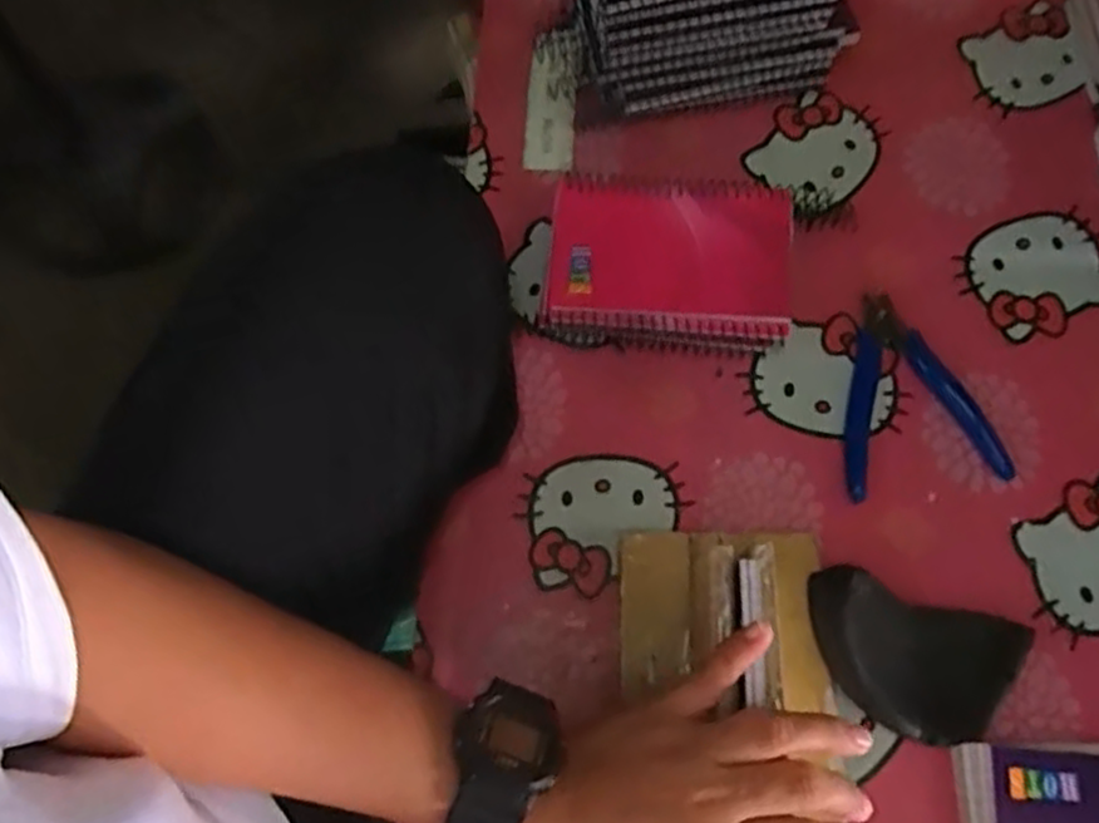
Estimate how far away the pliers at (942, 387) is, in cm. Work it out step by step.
Edges: (865, 295), (863, 500)
Actual size across the line of sight: about 11.3 cm
Apparent size = sqrt((865 - 863)^2 + (500 - 295)^2) = 205 px
Focal length: about 860 px
Depth = focal length * actual size / apparent size = 860 * 11.3 / 205 = 47.4 cm
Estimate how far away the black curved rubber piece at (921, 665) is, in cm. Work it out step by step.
Edges: (807, 587), (1025, 661)
Actual size across the line of sight: about 11.4 cm
Apparent size = sqrt((1025 - 807)^2 + (661 - 587)^2) = 230 px
Depth = focal length * actual size / apparent size = 860 * 11.4 / 230 = 42.6 cm
